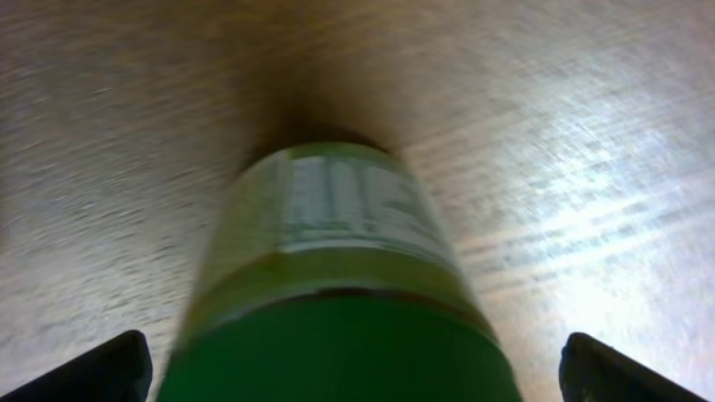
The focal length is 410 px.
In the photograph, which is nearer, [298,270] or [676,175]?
[298,270]

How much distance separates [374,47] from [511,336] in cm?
12.8

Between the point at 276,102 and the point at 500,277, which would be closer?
the point at 276,102

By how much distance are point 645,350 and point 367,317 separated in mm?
181

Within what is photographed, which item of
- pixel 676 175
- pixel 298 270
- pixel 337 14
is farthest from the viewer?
pixel 676 175

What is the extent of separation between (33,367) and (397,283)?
163 millimetres

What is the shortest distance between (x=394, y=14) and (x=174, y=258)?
0.099 metres

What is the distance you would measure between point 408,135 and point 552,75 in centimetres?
4.1

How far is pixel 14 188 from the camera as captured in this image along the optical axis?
115mm

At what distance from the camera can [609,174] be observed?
0.130 m

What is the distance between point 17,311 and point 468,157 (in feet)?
0.521

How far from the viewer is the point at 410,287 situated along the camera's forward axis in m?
0.067

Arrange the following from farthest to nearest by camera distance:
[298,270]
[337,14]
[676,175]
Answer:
[676,175] > [337,14] > [298,270]

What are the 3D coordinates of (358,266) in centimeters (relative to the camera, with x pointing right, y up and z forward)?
(0.0, -1.1, 6.8)

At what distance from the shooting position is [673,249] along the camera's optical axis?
15.0 centimetres

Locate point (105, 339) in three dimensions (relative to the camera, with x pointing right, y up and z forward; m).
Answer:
(-0.093, -0.051, 0.148)

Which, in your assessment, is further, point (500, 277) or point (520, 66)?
point (500, 277)

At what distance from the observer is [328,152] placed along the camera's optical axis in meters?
0.107

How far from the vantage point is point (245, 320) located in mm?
63

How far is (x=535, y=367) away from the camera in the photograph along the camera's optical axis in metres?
0.180

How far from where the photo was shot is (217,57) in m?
0.101

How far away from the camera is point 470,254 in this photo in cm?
14.2

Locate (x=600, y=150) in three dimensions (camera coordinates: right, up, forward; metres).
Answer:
(0.074, 0.015, 0.125)
